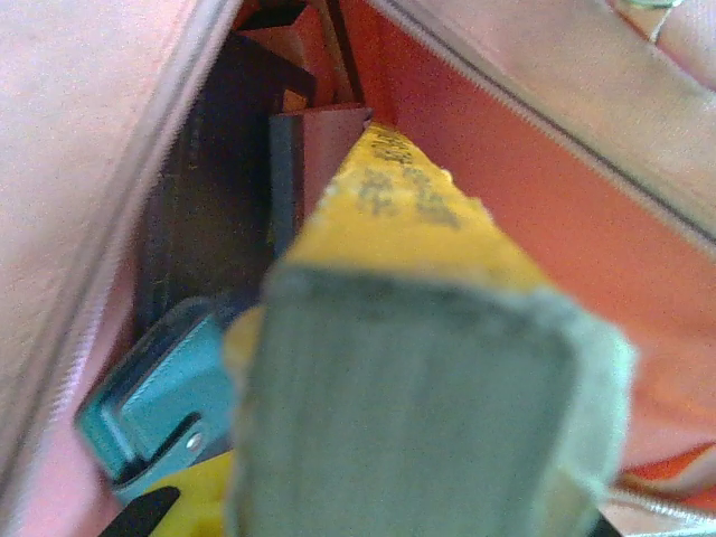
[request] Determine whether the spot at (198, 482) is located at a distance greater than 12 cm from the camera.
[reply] no
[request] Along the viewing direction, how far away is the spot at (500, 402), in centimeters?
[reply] Approximately 4.9 cm.
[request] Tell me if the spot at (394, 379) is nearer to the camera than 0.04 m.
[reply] no
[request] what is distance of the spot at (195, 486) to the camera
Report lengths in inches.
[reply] 2.5 in from the camera.
